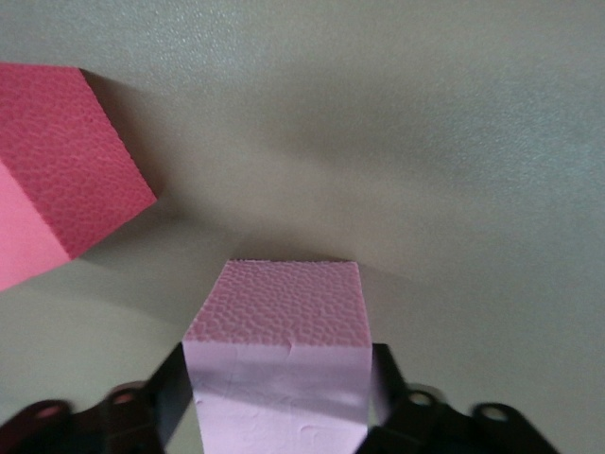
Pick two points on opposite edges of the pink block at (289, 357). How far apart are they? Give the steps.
Actual span ≈ 5.9 cm
Endpoints: (185, 357), (371, 357)
Span in the image = 371 − 185 = 186 px
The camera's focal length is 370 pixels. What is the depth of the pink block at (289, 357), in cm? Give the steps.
Distance = focal length × actual span / span in the image = 370 × 5.9 / 186 = 11.7 cm
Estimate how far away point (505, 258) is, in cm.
16.5
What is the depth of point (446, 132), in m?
0.146
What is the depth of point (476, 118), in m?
0.143
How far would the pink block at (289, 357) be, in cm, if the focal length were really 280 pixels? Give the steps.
Distance = focal length × actual span / span in the image = 280 × 5.9 / 186 = 8.9 cm
